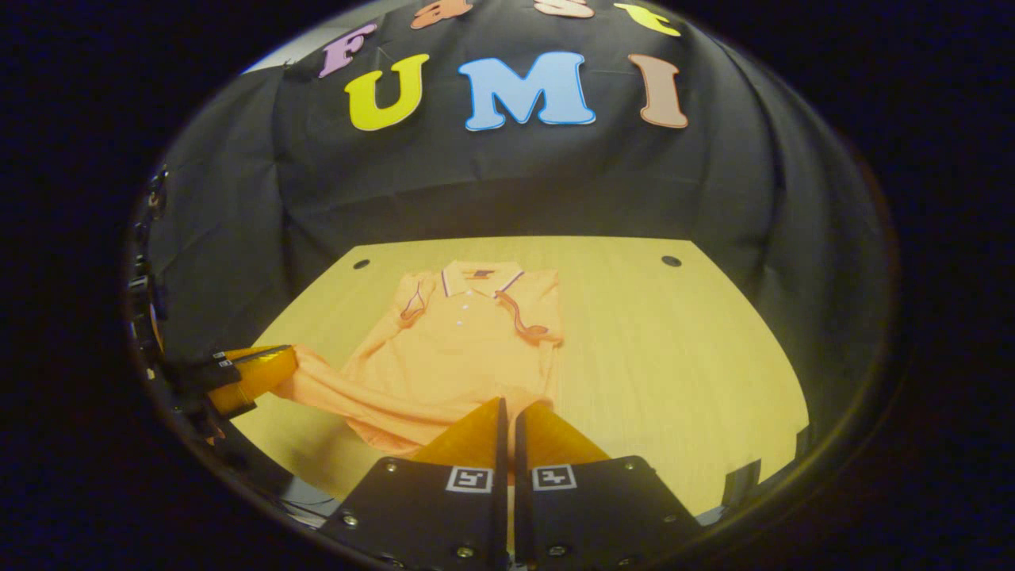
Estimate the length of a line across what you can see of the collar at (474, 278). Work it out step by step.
Physical size ≈ 15.7 cm
Edge pixels: (441, 278), (516, 279)
Size in the image = √((516 − 441)² + (279 − 278)²) = 75 px
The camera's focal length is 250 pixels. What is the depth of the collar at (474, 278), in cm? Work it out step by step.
Distance = focal length × physical size ÷ size in the image = 250 × 15.7 ÷ 75 = 52.3 cm
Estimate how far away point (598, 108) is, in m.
0.46
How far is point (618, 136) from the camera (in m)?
0.50
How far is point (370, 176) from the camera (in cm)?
65.7
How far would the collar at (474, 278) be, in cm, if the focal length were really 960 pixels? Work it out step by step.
Distance = focal length × physical size ÷ size in the image = 960 × 15.7 ÷ 75 = 201.0 cm
